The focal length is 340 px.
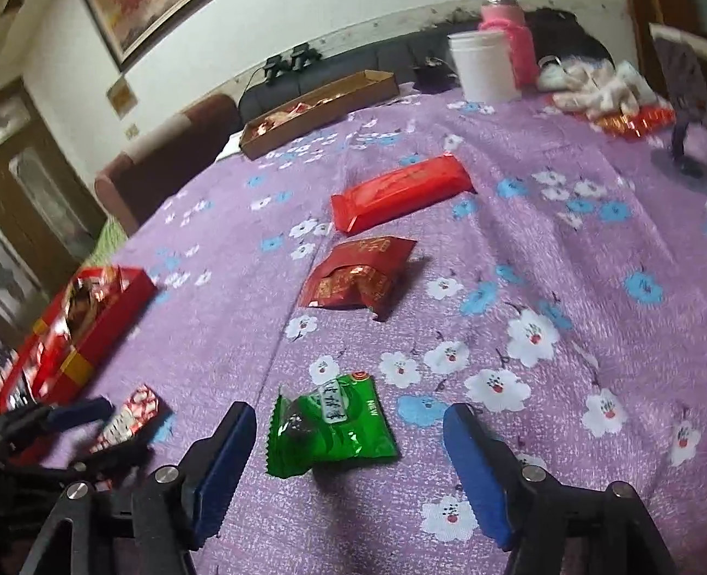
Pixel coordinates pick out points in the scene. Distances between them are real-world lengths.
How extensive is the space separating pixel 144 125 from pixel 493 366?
2.820 meters

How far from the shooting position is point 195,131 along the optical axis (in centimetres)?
150.1

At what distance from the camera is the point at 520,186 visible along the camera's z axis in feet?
0.690

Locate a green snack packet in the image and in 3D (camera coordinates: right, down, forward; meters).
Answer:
[331, 429], at (-0.009, 0.056, 0.123)

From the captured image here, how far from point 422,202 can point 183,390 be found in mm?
214

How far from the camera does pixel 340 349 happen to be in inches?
6.79

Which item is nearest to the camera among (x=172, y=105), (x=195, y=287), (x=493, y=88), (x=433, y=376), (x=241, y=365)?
(x=433, y=376)

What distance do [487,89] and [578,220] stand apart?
0.980 ft

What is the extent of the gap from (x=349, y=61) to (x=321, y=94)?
913 mm

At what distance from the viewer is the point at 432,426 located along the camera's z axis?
12.3 cm

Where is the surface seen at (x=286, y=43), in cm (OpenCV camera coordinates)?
(-35.3, -134.8, 145.6)

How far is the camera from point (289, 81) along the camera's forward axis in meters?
1.447

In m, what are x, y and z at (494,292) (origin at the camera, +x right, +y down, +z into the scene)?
(0.066, 0.001, 0.148)

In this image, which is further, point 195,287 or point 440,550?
point 195,287

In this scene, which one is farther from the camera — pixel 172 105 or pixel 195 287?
pixel 172 105

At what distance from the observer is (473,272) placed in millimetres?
172

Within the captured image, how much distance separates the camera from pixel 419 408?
0.132m

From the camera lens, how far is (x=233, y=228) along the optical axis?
343 mm
